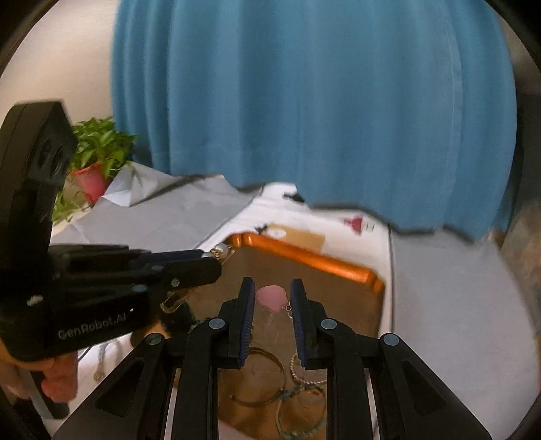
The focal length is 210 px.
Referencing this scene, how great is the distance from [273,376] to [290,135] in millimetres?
469

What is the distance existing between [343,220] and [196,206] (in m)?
0.34

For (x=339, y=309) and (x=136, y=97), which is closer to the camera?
(x=339, y=309)

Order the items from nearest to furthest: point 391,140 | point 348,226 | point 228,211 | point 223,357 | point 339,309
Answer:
point 223,357 < point 339,309 < point 391,140 < point 348,226 < point 228,211

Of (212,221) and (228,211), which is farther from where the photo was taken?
(228,211)

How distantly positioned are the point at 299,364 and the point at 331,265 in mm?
159

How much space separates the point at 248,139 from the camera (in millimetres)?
460

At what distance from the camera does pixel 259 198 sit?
519 millimetres

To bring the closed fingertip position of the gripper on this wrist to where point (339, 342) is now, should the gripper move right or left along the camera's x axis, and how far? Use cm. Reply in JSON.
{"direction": "right", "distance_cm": 2.4}

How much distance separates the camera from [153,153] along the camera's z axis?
56.7 centimetres

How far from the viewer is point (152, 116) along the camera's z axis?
0.50m

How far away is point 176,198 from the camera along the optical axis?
1.744 ft

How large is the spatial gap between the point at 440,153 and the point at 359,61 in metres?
0.22

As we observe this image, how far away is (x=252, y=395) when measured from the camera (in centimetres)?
14.7

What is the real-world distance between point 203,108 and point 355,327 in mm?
612

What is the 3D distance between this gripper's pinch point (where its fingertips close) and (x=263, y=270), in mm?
176

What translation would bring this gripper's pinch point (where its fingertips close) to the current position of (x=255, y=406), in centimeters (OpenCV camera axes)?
(-1.5, 12.3, 0.8)

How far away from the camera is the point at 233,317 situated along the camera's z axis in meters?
0.08

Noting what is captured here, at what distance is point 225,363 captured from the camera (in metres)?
0.06

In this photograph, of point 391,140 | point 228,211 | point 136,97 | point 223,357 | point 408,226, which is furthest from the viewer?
point 136,97

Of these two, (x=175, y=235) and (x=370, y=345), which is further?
(x=175, y=235)

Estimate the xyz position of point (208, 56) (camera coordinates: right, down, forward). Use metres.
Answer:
(-0.173, -0.477, 0.408)

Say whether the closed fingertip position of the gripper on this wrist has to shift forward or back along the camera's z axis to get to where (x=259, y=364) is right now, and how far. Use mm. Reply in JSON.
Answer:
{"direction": "forward", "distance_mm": 49}

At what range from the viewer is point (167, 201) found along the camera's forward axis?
0.52 metres

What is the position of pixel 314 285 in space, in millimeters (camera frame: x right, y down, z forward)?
(60, 78, 276)

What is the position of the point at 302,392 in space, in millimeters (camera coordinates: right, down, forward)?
(30, 152, 149)

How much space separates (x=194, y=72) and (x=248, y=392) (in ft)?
2.21
